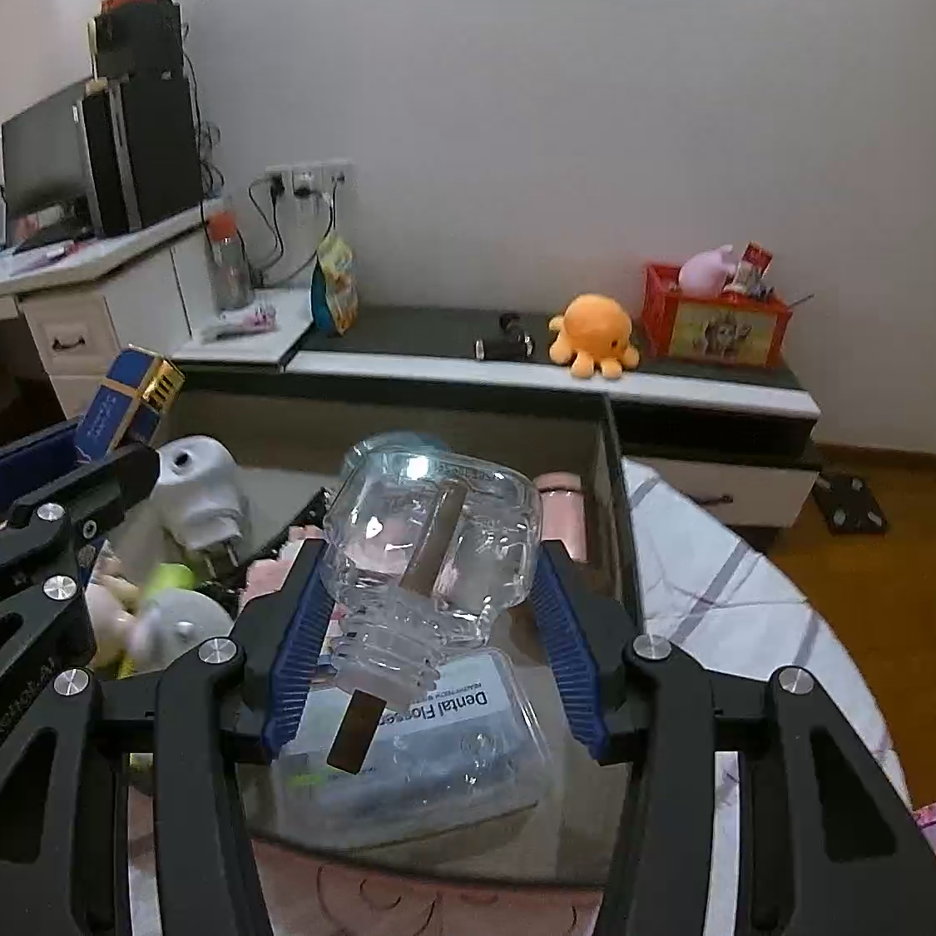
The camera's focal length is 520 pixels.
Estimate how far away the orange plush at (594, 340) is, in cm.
107.5
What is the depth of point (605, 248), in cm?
115.8
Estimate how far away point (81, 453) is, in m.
0.130
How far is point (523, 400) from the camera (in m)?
0.279
